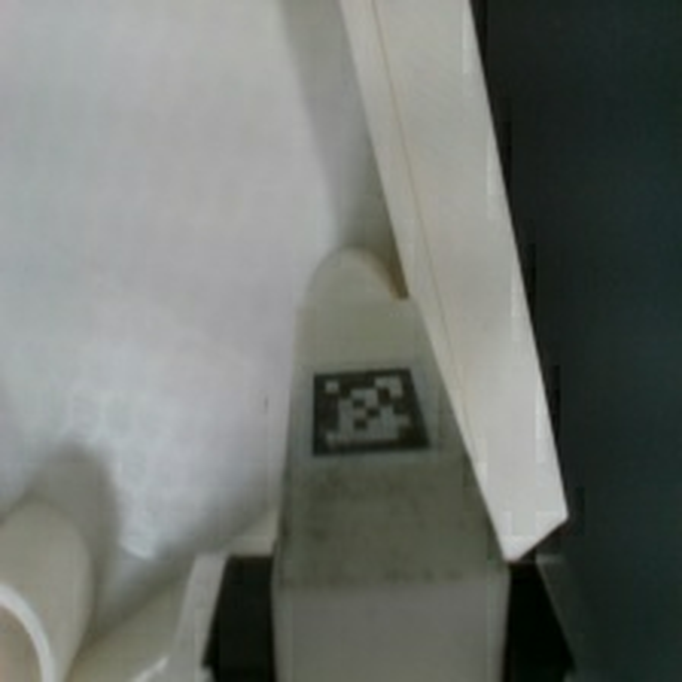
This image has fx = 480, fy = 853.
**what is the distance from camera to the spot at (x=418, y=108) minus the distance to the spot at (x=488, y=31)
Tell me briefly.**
Looks like -2.4 centimetres.

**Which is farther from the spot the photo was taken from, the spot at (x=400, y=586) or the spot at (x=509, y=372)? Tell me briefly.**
Probably the spot at (x=509, y=372).

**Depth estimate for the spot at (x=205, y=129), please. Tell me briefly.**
Roughly 14.0 centimetres from the viewpoint.

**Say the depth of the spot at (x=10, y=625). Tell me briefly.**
15.2 centimetres from the camera.

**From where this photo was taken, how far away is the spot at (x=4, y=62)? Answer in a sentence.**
The depth is 13.5 centimetres.

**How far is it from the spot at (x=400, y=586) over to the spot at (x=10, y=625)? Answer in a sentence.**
They're about 15.2 centimetres apart.

